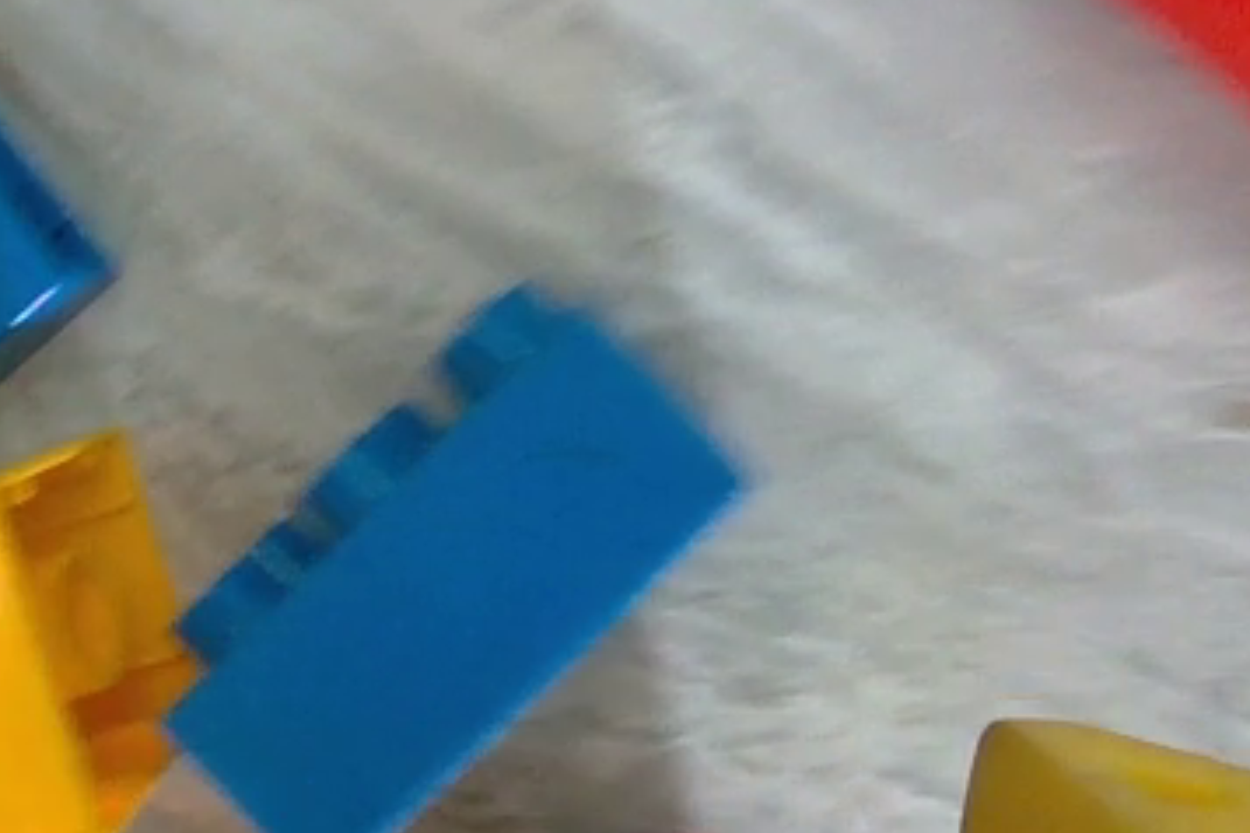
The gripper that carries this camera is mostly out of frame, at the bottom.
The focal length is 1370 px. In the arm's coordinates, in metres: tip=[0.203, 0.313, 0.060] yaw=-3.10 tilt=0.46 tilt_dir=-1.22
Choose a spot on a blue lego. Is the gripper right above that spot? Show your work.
Blue lego: at (449, 575)
Spot straight below the gripper: (483, 708)
Error right in the image ≈ -0.003 m
Error up in the image ≈ 0.011 m
Image right, in the arm's axes = (cos(yaw), sin(yaw)) = (cos(-3.10), sin(-3.10)) = (-0.999, -0.042)
Image up, in the arm's axes = (-sin(yaw), cos(yaw)) = (0.042, -0.999)
Move = error right × image right + error up × image up = -0.003 × (-0.999, -0.042) + 0.011 × (0.042, -0.999) = (0.003, -0.011) m
Goal = tip + move = (0.203, 0.313) + (0.003, -0.011) = (0.206, 0.302) m
Distance to move = √(0.003² + (-0.011)²) = 0.011 m
Lined up (within 0.02 m)? 0.011 < 0.02, so yes
